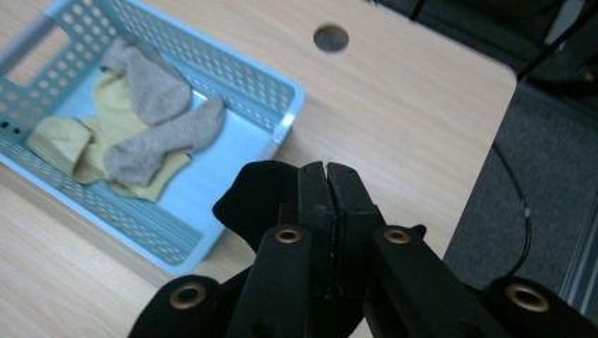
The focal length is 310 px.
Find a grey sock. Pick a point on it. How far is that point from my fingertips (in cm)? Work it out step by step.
Where the fingertips would meet: pixel (322, 186), depth ~ 11.2 cm
Grey sock: pixel (133, 158), depth ~ 34.5 cm
Forward = object depth - fingertip depth = 34.5 - 11.2 = 23.3 cm
Right of the fingertips ~ -19.5 cm
Down from the fingertips ~ -1.8 cm
Straight-line distance = sqrt(forward**2 + right**2 + down**2) = sqrt(23.3**2 + (-19.5)**2 + (-1.8)**2) = 30.4 cm
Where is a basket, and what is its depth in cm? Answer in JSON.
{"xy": [168, 228], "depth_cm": 34.2}
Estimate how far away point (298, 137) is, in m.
0.382
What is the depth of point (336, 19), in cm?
43.6
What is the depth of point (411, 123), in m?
0.391
